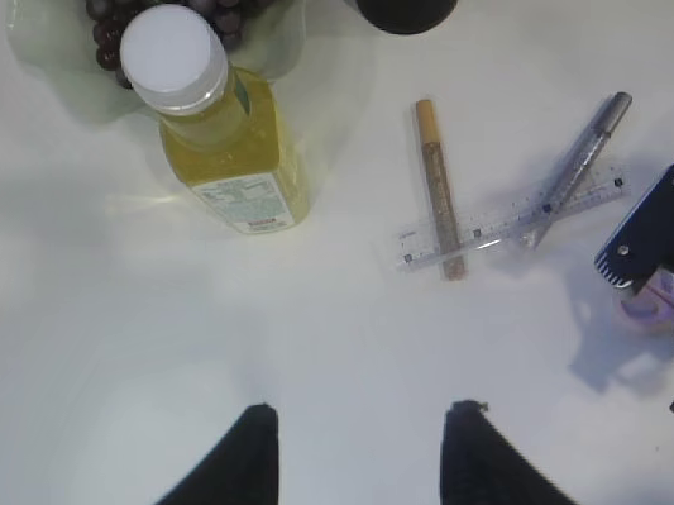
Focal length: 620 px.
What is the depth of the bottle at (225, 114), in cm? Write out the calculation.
Actual size: about 6.0 cm
Endpoints: (163, 145), (271, 92)
Size in the image = sqrt((271 - 163)^2 + (145 - 92)^2) = 120 px
Distance = focal length * actual size / size in the image = 620 * 6.0 / 120 = 31.0 cm
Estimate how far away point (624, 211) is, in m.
0.427
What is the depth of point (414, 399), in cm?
42.0
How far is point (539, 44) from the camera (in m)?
0.449
